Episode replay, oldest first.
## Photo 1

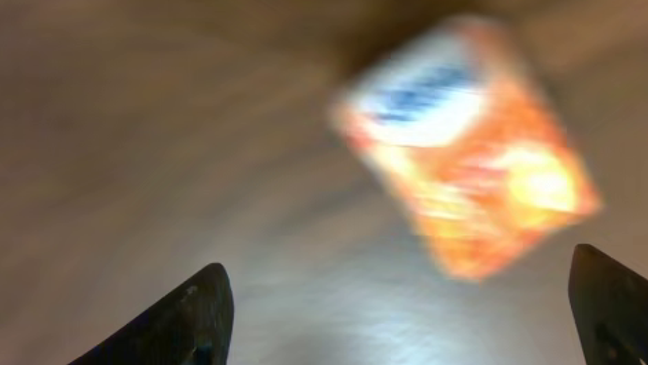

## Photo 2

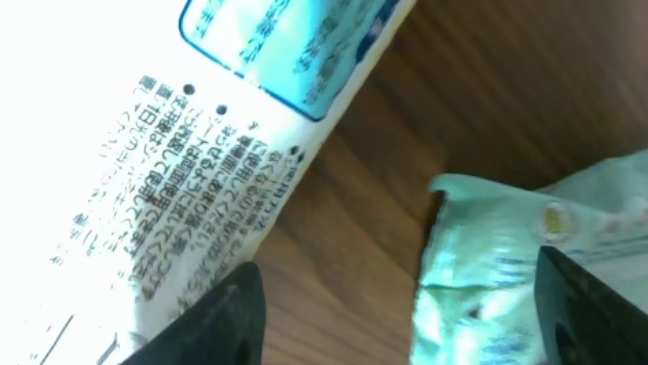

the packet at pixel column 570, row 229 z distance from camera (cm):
13.9
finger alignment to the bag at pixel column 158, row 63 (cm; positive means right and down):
-3.9, -4.9
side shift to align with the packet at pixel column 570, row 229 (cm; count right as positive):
+5.7
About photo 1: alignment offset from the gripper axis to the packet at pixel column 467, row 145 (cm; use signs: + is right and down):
+2.5, -0.9
